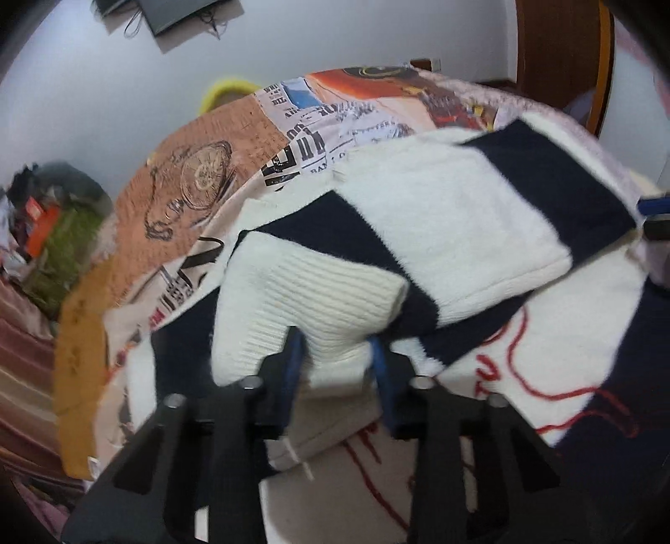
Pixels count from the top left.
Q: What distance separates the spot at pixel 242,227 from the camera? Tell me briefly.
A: Measured from the camera, the spot at pixel 242,227 is 228 millimetres away.
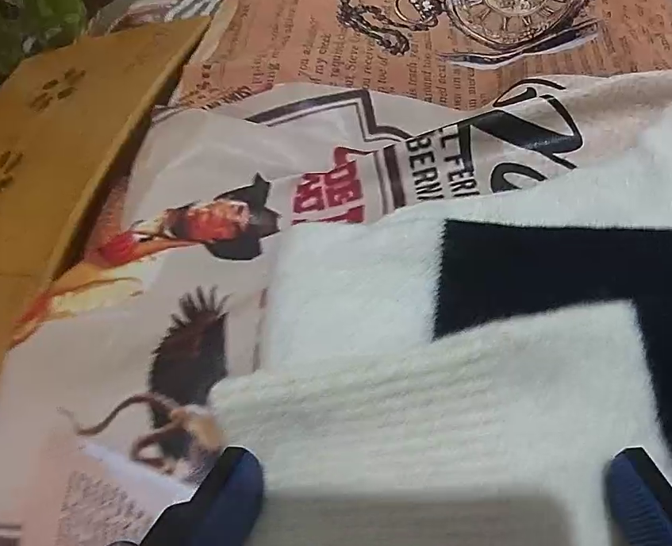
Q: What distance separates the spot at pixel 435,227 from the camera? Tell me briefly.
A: Measured from the camera, the spot at pixel 435,227 is 154 millimetres away.
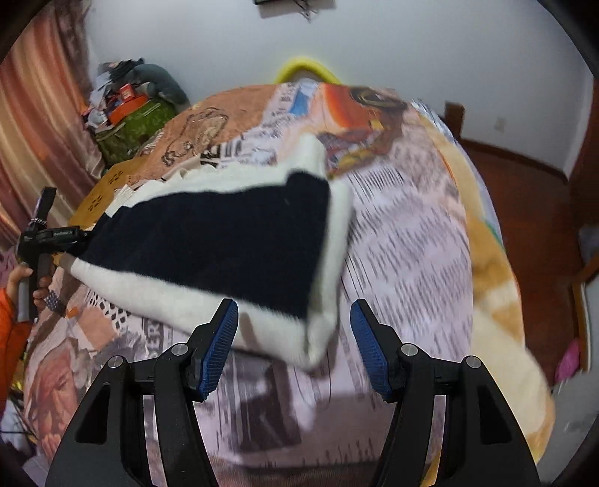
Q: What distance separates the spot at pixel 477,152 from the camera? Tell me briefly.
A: Measured from the camera, the spot at pixel 477,152 is 1074 millimetres away.
